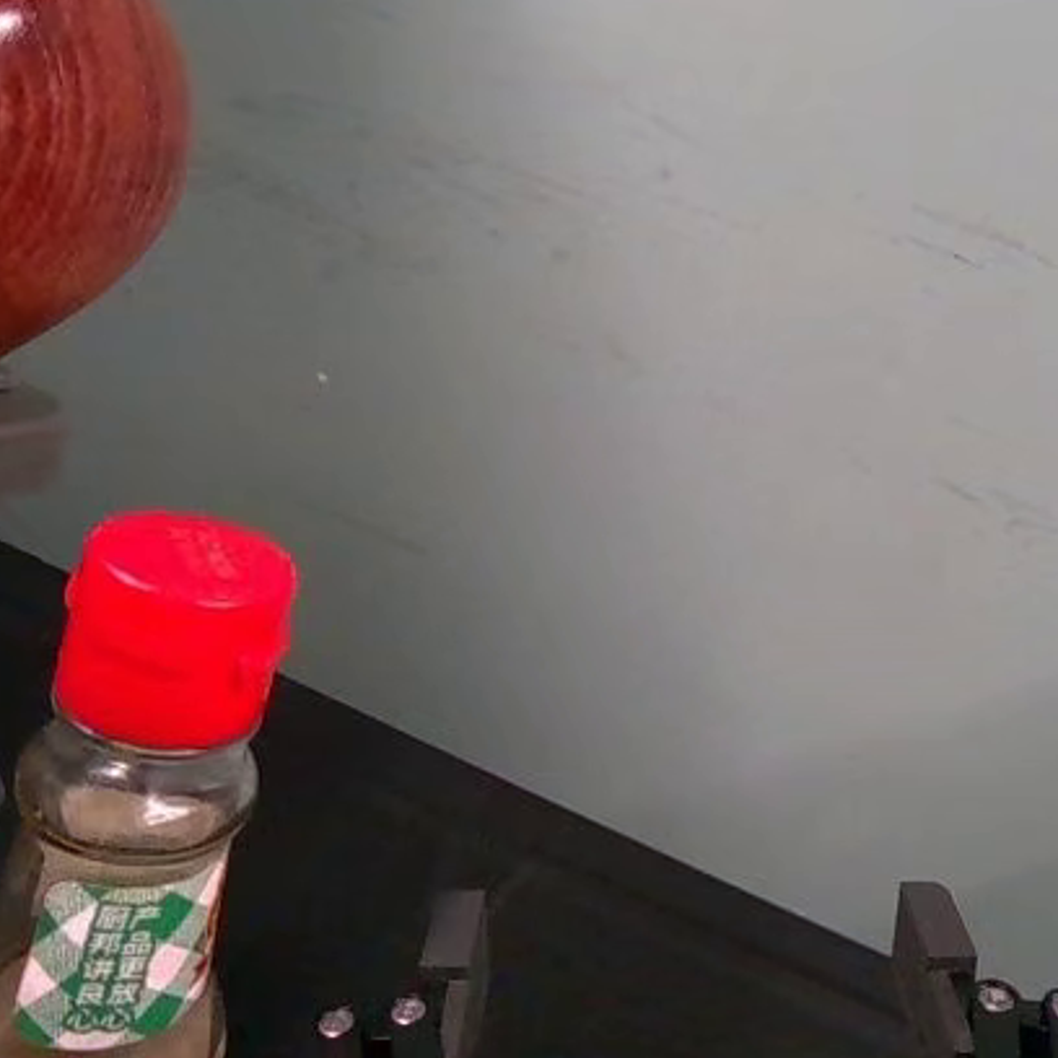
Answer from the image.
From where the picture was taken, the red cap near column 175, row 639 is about 14 centimeters away.
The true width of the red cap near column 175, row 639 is 3 centimeters.
